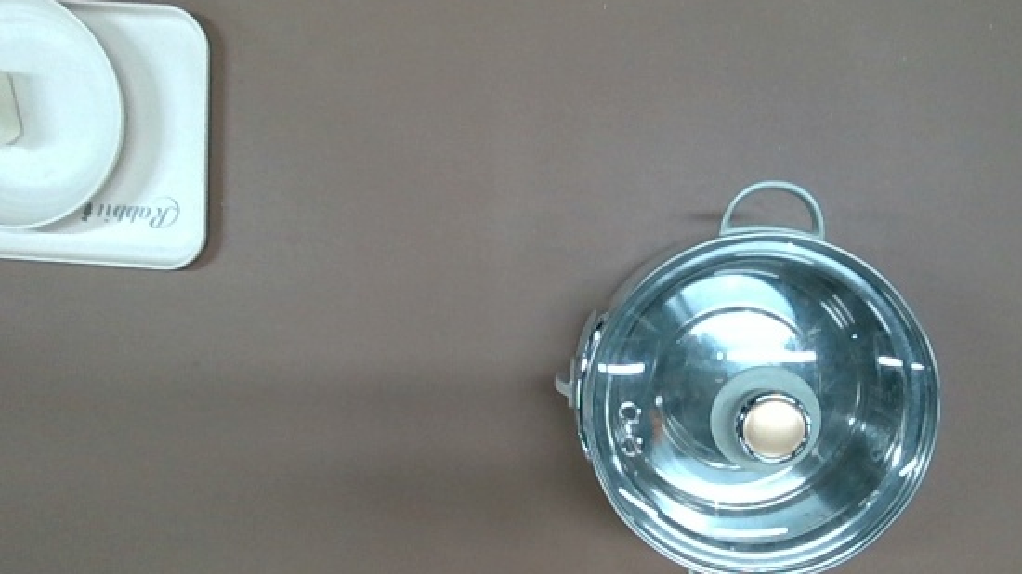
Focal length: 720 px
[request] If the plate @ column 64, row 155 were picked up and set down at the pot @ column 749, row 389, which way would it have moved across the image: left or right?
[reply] Right.
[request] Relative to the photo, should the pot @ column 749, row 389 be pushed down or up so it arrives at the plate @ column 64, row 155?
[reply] Up.
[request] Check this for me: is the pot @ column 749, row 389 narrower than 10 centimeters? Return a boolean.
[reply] False
